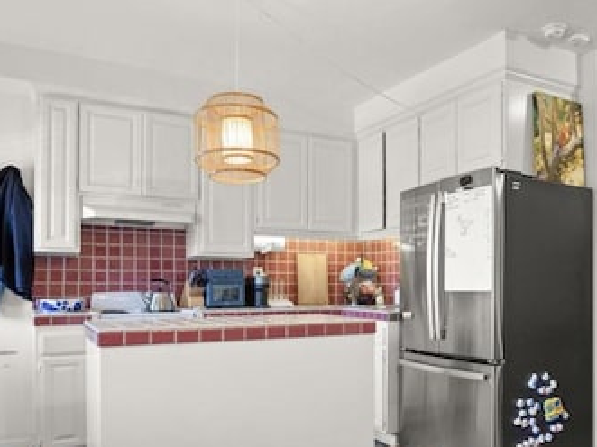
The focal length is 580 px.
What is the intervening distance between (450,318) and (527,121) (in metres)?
1.32

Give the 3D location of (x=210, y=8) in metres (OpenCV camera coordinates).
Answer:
(-0.48, -1.19, 3.48)

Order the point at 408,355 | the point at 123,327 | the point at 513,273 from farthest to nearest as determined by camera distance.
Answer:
the point at 408,355, the point at 513,273, the point at 123,327

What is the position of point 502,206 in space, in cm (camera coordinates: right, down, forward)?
(115, -9, 321)

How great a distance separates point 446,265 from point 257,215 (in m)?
1.75

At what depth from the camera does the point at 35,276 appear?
4.29 metres

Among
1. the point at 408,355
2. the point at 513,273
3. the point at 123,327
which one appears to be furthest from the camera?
the point at 408,355

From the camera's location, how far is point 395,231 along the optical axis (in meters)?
4.53

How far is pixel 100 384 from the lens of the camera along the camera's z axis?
2.24 metres

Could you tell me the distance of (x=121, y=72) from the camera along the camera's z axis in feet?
14.3

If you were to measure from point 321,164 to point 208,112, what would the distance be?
7.79 feet

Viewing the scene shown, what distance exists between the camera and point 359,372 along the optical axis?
2690mm

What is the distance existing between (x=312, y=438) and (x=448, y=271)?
4.70 ft

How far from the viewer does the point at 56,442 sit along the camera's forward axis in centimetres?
368

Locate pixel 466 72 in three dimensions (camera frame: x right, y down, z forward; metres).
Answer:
(1.11, -0.98, 3.85)

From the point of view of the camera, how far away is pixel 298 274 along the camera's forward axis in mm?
5111

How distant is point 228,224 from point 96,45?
1478mm

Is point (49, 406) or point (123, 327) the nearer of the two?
point (123, 327)

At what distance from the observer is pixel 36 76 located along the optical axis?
4.12m

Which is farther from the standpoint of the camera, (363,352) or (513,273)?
(513,273)

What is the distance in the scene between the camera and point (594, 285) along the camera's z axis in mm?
3541

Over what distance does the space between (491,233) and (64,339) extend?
2706 millimetres

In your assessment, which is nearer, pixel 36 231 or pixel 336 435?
pixel 336 435
